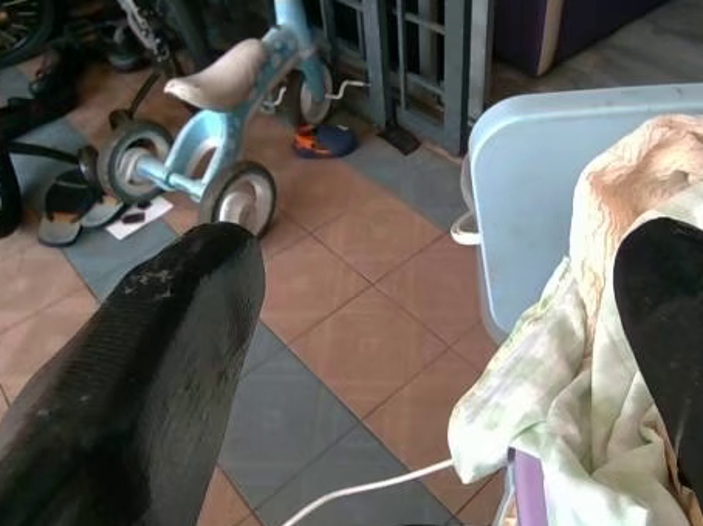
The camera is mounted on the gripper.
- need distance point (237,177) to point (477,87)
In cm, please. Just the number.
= 54.1
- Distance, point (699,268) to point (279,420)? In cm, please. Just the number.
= 92.9
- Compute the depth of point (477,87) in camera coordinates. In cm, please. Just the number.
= 128.4
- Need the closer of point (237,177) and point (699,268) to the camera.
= point (699,268)
